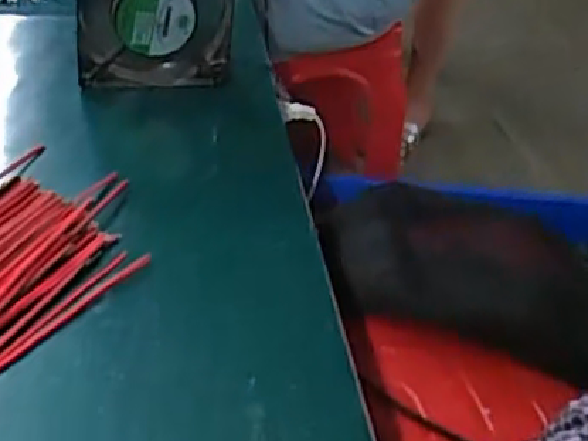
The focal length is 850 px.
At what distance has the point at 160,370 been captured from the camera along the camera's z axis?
439 millimetres

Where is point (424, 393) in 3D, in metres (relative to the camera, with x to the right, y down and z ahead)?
(0.105, 0.141, 0.755)

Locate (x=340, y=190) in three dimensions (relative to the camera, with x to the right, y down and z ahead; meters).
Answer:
(0.067, -0.045, 1.291)

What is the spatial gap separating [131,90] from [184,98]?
4.4 centimetres

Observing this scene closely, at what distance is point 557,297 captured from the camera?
0.833 meters

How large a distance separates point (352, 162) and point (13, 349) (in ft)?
4.519

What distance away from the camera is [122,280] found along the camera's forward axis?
18.98 inches

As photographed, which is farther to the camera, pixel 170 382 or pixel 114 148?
pixel 114 148

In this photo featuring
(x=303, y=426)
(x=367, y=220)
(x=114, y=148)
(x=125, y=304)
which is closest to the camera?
(x=303, y=426)

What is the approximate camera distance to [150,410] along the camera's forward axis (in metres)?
0.415

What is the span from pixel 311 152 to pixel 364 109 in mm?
880

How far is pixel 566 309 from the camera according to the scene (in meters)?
0.825

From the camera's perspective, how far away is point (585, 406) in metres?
0.406

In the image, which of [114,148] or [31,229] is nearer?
[31,229]

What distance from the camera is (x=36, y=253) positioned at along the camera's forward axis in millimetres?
485

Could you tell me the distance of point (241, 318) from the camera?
0.478m

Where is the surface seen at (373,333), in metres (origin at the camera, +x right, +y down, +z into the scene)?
(0.068, 0.100, 0.801)

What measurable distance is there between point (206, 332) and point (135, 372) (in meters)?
0.047

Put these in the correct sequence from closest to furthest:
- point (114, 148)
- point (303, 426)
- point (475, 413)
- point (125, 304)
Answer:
point (303, 426), point (125, 304), point (114, 148), point (475, 413)

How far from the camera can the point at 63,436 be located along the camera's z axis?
0.398 meters

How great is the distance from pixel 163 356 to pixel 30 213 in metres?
0.132

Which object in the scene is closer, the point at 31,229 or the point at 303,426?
the point at 303,426

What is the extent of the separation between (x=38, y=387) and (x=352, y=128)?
51.65 inches
